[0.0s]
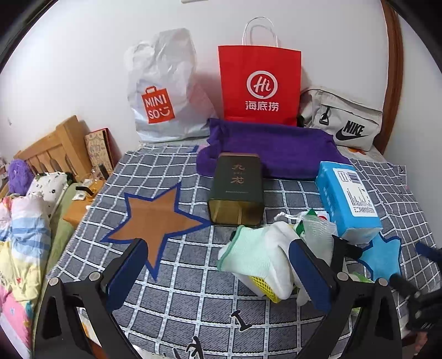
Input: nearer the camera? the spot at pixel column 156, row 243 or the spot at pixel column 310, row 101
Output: The spot at pixel column 156, row 243.
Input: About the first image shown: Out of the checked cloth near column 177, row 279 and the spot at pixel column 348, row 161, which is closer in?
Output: The checked cloth near column 177, row 279.
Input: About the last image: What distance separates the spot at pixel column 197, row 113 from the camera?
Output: 16.5 inches.
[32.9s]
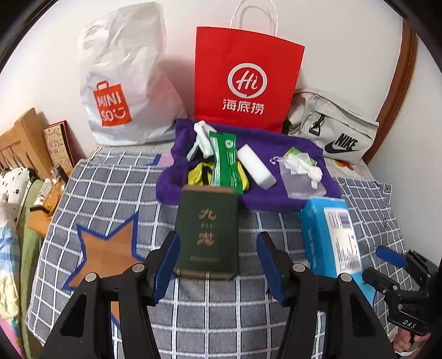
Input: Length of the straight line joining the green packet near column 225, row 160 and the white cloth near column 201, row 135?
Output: 2.5 inches.
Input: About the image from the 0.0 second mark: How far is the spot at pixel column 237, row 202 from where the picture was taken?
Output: 8.9 inches.
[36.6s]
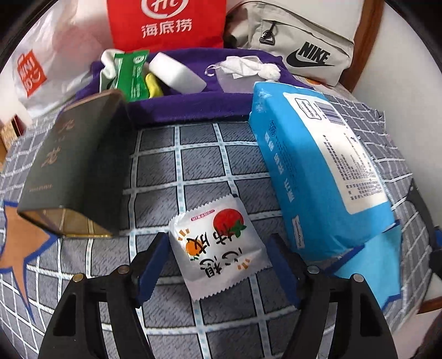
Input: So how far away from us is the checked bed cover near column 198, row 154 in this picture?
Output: 6.1 inches.
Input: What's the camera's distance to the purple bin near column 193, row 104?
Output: 6.0 inches.
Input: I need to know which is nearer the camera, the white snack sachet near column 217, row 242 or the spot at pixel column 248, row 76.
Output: The white snack sachet near column 217, row 242.
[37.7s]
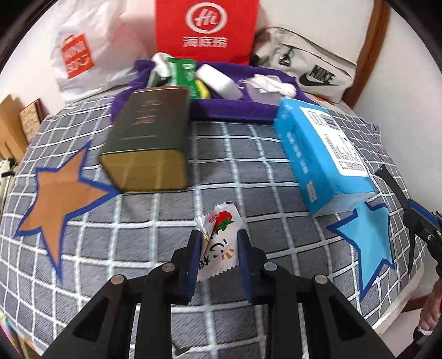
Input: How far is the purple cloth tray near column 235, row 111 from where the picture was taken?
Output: 8.7 inches.
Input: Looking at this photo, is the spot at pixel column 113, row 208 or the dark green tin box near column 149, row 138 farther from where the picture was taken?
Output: The spot at pixel column 113, row 208.
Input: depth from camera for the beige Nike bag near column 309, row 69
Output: 12.2 inches.
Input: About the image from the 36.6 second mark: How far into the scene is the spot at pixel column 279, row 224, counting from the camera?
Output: 5.1 inches.
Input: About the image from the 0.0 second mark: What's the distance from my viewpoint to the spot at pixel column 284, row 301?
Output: 6.9 inches.
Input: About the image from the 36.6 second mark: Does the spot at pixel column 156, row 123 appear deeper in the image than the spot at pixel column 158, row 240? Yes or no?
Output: Yes.
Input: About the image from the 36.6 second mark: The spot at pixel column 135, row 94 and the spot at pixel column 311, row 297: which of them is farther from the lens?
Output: The spot at pixel column 135, row 94.
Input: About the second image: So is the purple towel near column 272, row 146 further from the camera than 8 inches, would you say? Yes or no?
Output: Yes.
